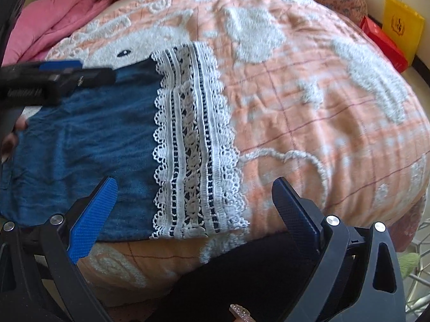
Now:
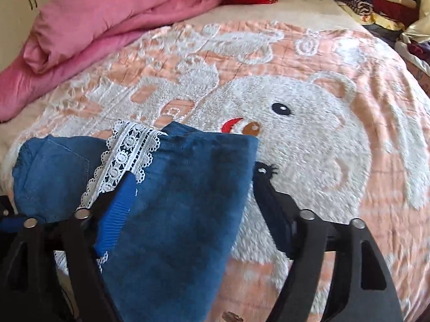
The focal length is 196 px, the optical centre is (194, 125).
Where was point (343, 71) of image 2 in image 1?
[187, 7]
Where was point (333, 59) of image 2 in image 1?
[183, 3]
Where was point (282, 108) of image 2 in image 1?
[125, 52]
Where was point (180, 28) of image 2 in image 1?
[74, 35]
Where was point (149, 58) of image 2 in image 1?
hidden
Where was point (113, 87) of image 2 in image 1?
hidden
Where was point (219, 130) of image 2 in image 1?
hidden
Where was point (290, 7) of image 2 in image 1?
out of view
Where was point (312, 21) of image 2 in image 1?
out of view
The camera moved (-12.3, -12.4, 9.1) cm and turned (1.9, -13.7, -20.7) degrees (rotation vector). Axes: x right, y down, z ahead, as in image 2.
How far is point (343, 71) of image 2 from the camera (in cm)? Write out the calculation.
Same point in image 1: (187, 7)
Lens distortion: too large to triangulate
Depth ~ 29.6 cm
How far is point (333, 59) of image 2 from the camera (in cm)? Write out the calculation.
Same point in image 1: (183, 3)
Lens distortion: too large to triangulate
Depth ~ 33.4 cm
